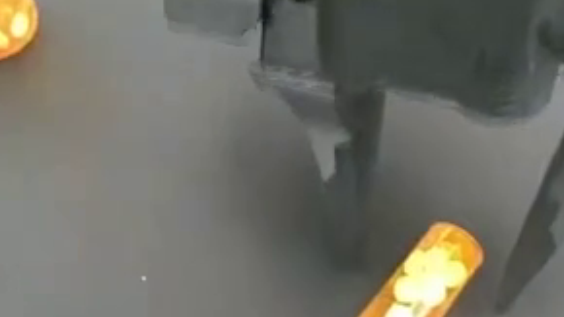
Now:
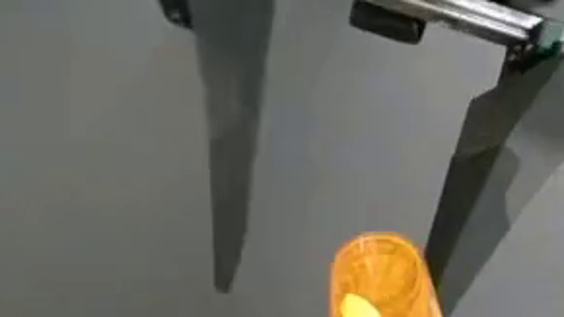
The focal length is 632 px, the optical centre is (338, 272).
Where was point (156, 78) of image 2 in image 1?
out of view
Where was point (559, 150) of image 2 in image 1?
moved
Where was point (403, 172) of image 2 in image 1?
out of view
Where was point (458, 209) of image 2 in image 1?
moved
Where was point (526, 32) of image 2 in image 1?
moved
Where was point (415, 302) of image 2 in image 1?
moved
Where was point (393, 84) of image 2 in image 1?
out of view
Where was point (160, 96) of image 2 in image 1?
out of view
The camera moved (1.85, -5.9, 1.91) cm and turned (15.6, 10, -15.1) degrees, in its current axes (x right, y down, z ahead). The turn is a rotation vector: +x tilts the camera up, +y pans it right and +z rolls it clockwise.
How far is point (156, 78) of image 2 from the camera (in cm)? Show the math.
Same point in image 1: out of view, so can't triangulate
Estimated depth ≈ 32.6 cm
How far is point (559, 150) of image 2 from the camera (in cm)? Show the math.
Same point in image 1: it moved, so can't triangulate
Estimated depth ≈ 14.6 cm
